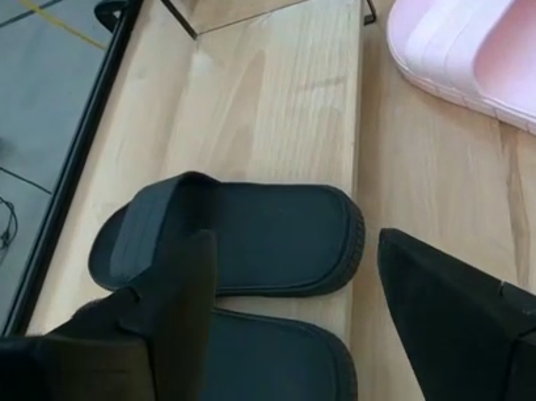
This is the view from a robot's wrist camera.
Along the gripper's pointing direction, how far is the fingertip plane from the wide strap @ (x=450, y=36)? Use meters. Return JSON.
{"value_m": 0.238}
Please give the horizontal and the vertical move that line up the jaws with the pink slide @ (x=493, y=47). Use meters. Return JSON. Use signs: + is right and down.
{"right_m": 0.160, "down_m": -0.034}
What's the approach-axis offset to the pink slide @ (x=493, y=47) from the fingertips? Use meters. Return JSON.
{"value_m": 0.219}
How far is the wide strap @ (x=450, y=36) laterally from where the fingertips are? Use meters. Return JSON. Positive means right.
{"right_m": 0.135}
Give the straight-line distance between the textured footbed @ (x=286, y=228) and the tool tip. Use meters. Return JSON.
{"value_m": 0.183}
